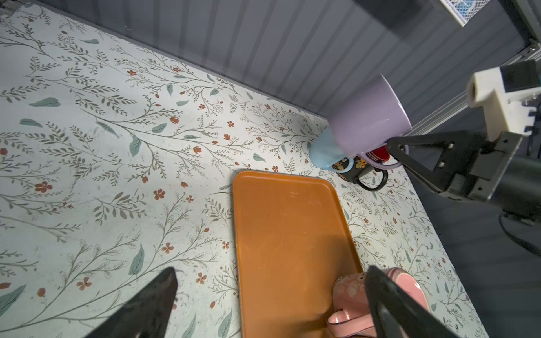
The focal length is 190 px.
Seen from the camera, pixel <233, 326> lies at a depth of 26.1 cm.
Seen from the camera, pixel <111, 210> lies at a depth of 26.0 cm.
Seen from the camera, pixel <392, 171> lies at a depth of 69.9 cm.
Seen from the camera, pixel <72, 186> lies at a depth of 25.4 cm.
